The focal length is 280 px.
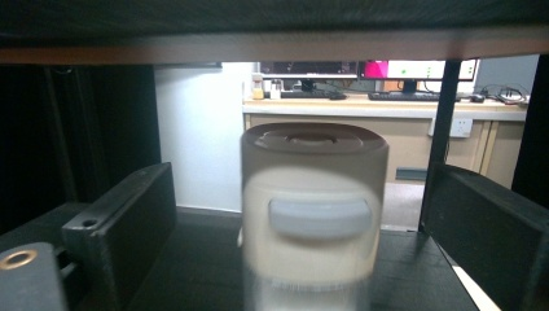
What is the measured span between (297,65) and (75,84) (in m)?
1.169

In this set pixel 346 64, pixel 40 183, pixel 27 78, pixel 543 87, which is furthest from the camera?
pixel 346 64

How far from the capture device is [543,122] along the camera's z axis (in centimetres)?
103.0

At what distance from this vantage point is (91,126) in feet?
4.398

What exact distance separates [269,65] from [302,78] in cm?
22.2

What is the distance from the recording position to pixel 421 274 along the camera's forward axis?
0.420 m

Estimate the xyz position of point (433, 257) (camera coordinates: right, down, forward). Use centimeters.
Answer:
(26.1, 16.7, 45.8)

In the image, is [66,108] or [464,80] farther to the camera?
[464,80]

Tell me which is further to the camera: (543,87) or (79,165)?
(79,165)

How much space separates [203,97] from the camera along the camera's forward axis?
152.6cm

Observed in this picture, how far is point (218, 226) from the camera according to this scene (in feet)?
1.887

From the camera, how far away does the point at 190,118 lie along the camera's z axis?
1.573 meters

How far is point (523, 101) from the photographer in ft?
4.333

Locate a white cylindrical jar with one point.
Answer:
(313, 214)

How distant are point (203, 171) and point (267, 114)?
0.510m

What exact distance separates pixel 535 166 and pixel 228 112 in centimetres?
135.3

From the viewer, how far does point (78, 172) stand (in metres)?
1.387

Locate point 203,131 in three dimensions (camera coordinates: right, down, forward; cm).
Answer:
(-39.3, -13.3, 158.1)
